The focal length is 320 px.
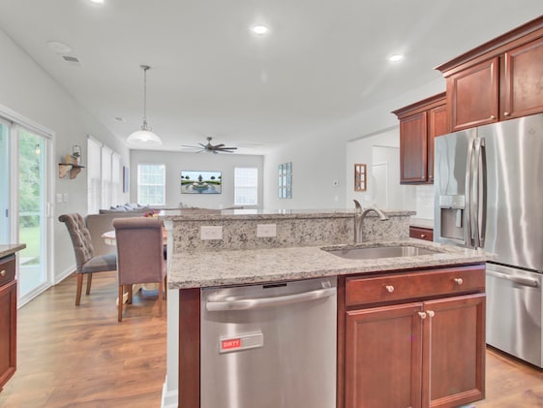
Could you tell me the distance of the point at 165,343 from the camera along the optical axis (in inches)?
100

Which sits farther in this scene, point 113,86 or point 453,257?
point 113,86

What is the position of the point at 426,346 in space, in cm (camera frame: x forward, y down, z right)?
(151, 68, 74)

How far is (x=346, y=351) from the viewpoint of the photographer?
56.0 inches

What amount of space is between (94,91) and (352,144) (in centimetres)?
439

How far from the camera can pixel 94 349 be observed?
245 cm

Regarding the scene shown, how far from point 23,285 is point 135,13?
10.2 ft

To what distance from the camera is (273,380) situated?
1.33m

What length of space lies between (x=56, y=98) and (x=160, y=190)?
6.32m

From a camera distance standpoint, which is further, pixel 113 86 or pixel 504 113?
pixel 113 86

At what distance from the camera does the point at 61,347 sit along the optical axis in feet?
8.14

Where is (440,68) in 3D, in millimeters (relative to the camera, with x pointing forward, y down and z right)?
(2849, -1224, 1531)

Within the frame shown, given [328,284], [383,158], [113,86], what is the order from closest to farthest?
[328,284] → [113,86] → [383,158]

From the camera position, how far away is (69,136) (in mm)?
4717

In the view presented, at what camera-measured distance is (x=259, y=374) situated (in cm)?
131

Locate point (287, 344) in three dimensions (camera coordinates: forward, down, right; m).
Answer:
(1.34, 0.59, 0.07)

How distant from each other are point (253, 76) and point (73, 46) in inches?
74.3

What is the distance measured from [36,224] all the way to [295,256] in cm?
369

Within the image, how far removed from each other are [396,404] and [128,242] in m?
2.49

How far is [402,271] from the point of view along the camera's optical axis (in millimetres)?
1511

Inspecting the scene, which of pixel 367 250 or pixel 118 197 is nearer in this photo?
pixel 367 250

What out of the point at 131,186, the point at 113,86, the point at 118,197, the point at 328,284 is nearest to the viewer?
the point at 328,284

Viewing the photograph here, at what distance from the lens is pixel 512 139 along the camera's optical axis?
221 cm
